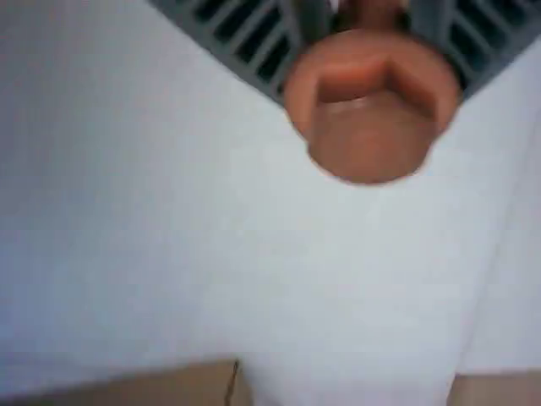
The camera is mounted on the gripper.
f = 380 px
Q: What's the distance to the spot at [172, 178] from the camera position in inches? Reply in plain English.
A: 11.7 inches.
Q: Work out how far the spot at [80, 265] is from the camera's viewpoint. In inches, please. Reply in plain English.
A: Depth: 11.8 inches.
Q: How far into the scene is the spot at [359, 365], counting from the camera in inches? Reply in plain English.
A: About 11.8 inches from the camera.
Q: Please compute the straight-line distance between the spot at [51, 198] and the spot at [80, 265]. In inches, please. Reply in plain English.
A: I get 2.2 inches.
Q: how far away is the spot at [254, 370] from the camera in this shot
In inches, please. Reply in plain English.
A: Estimated at 11.8 inches.
